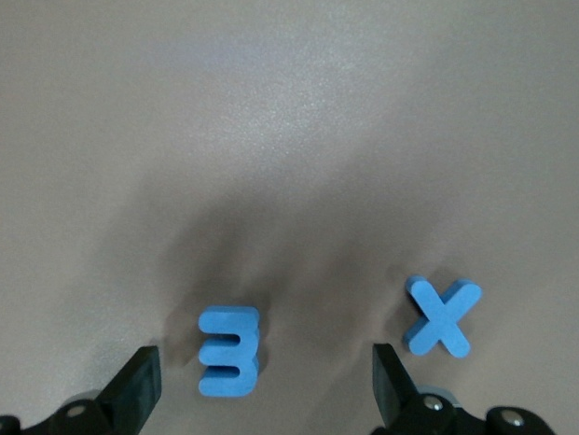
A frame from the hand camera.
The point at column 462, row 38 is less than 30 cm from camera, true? yes
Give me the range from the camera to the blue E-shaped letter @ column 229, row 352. 14.1 cm
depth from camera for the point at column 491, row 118 14.1 cm
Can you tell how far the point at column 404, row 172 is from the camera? 14.3 cm
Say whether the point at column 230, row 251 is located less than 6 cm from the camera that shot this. no
